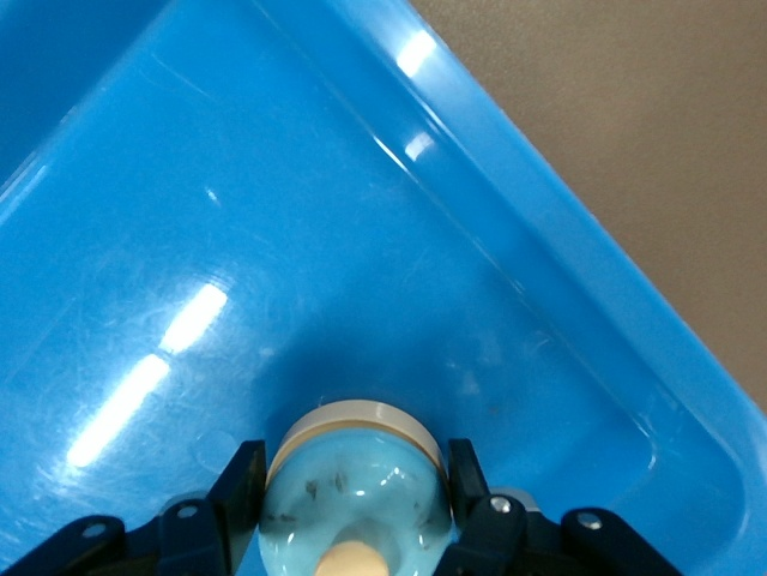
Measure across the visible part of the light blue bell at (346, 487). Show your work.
Physical size ≈ 5.4 cm
Edges: (265, 487), (447, 487)
Apparent size = 447 − 265 = 182 px
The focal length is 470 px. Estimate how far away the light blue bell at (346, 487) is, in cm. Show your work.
Depth = focal length × physical size ÷ apparent size = 470 × 5.4 ÷ 182 = 13.9 cm
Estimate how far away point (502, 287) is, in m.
0.150
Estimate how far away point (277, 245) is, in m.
0.150
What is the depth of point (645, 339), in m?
0.124
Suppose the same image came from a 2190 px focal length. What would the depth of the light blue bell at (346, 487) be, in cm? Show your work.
Depth = focal length × physical size ÷ apparent size = 2190 × 5.4 ÷ 182 = 65.0 cm
